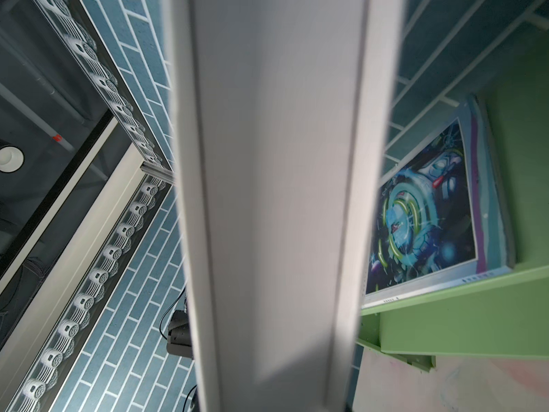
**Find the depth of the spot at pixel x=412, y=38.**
~263 millimetres

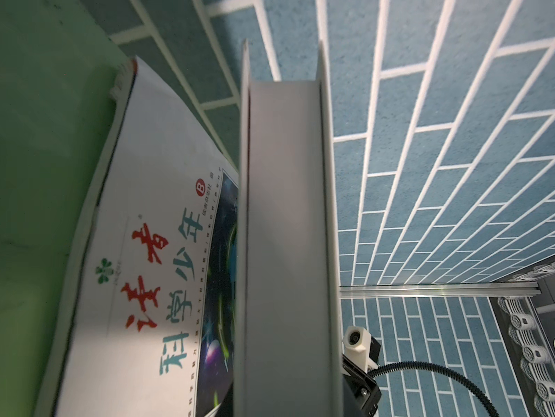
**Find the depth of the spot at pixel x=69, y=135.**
~95 millimetres

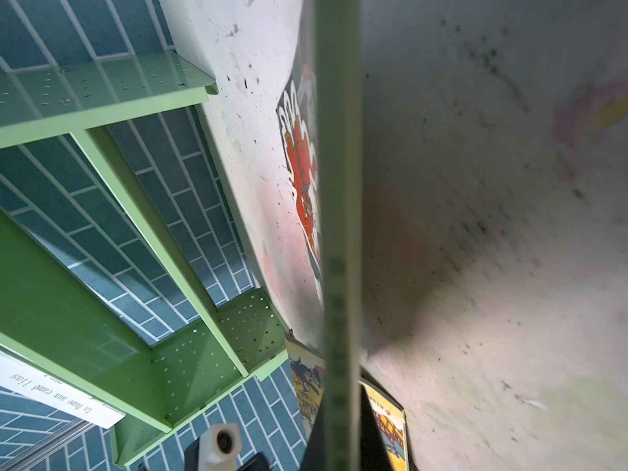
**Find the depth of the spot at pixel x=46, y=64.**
~355 millimetres

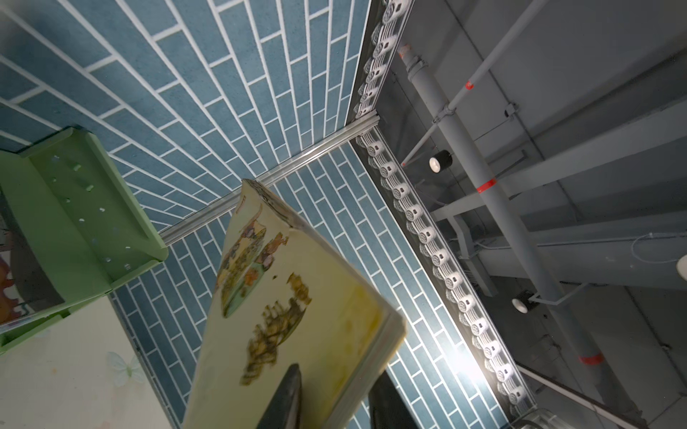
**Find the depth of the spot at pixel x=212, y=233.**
~755 millimetres

